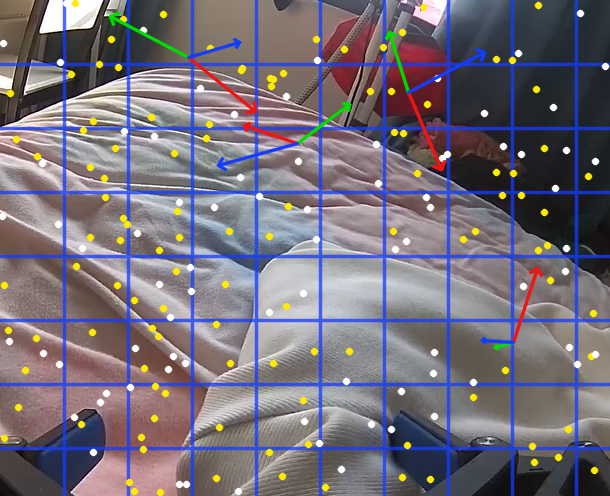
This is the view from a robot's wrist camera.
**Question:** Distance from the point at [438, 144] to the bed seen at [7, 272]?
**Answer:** Around 4.5 feet.

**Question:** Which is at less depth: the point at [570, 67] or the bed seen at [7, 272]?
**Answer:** The bed seen at [7, 272].

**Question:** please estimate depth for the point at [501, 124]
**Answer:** Around 5.0 feet.

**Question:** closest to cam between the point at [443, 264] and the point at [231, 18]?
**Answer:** The point at [443, 264].

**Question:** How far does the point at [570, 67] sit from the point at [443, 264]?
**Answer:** Around 4.7 feet.

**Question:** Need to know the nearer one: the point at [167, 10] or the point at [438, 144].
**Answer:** The point at [438, 144].

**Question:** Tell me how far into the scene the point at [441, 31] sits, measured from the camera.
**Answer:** Around 4.6 feet.

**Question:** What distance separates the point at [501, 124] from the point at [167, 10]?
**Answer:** Around 4.5 feet.

